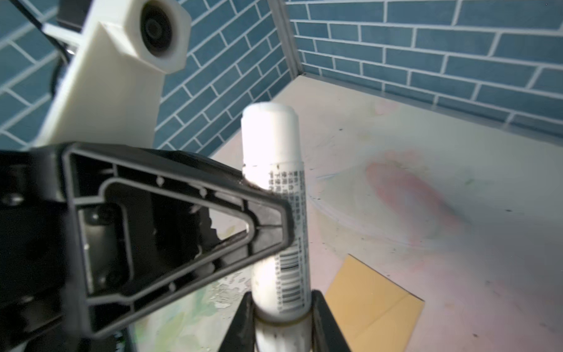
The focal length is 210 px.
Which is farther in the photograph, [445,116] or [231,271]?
[445,116]

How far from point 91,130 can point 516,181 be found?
1.638ft

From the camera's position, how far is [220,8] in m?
0.532

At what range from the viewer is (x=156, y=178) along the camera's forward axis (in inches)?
2.99

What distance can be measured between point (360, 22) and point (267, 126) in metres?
0.533

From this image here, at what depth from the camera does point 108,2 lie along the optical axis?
0.087 m

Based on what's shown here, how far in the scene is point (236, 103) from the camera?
2.194ft

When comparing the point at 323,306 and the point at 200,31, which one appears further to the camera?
the point at 200,31

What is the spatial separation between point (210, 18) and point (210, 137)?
0.288m

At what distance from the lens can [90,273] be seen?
0.071 meters

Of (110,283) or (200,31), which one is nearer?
(110,283)

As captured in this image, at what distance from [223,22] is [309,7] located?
0.225 metres

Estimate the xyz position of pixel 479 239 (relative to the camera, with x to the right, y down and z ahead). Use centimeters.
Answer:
(27.9, 8.4, 29.6)

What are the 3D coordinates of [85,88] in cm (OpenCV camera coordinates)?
(-8.5, -3.5, 9.1)

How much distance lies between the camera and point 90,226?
2.83 inches

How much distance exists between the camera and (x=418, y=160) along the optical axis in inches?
15.48

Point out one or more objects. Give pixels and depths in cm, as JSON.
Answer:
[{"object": "white glue stick", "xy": [272, 148], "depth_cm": 7.7}]

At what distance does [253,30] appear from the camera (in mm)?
609
